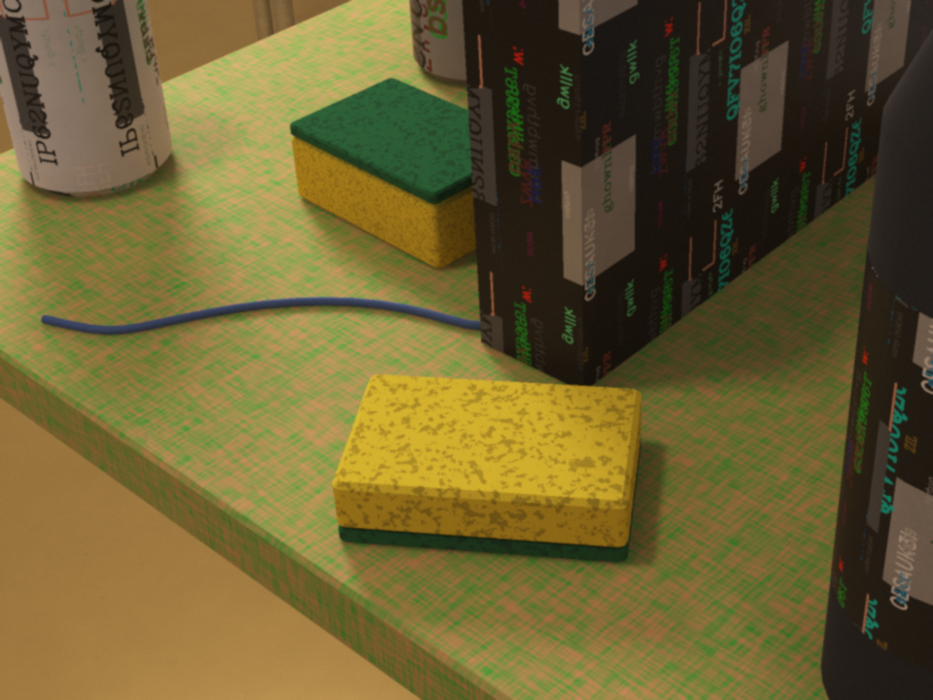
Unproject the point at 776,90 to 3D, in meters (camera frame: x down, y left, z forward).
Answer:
(-0.103, -0.123, 0.627)

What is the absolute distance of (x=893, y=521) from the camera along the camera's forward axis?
41.0cm

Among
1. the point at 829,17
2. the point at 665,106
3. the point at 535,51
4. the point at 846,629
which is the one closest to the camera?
the point at 846,629

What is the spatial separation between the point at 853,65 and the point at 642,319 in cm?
15.4

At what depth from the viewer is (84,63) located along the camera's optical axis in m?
0.703

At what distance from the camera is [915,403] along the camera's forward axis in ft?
1.268

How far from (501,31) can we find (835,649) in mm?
233

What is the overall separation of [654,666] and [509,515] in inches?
2.74

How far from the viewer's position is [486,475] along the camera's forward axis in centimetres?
52.4

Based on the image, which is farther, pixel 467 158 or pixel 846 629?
pixel 467 158

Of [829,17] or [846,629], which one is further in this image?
[829,17]

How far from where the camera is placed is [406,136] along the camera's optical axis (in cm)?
69.7

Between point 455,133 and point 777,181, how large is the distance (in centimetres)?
14.3

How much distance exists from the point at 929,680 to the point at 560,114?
8.80 inches

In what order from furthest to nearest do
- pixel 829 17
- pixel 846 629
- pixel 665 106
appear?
pixel 829 17 > pixel 665 106 > pixel 846 629

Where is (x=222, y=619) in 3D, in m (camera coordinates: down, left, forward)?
(0.280, 0.254, 1.641)

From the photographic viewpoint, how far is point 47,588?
5.552 ft

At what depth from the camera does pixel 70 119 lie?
71.6 centimetres

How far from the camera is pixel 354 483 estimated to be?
525 mm

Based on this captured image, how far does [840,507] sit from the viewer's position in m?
0.442

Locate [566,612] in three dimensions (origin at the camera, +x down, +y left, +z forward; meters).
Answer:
(0.084, -0.032, 0.508)

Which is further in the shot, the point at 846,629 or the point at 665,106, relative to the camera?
the point at 665,106

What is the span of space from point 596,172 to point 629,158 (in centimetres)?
1.9
